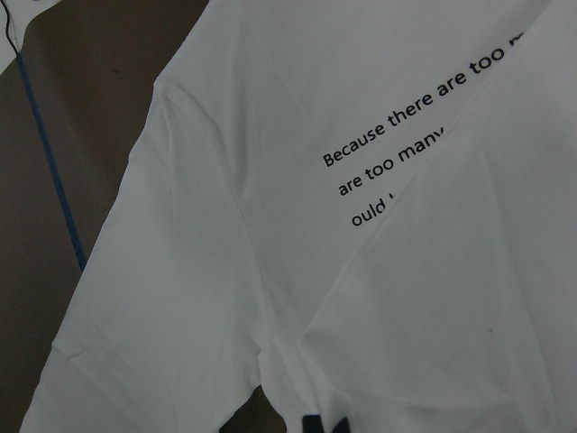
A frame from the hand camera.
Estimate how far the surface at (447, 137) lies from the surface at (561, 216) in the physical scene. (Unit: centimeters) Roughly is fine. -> 7 cm.
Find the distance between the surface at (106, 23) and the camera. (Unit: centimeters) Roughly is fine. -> 40 cm.
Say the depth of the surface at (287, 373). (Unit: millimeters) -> 296 mm.
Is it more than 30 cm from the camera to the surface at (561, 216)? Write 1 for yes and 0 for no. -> 0
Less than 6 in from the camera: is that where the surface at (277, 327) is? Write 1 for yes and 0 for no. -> 0
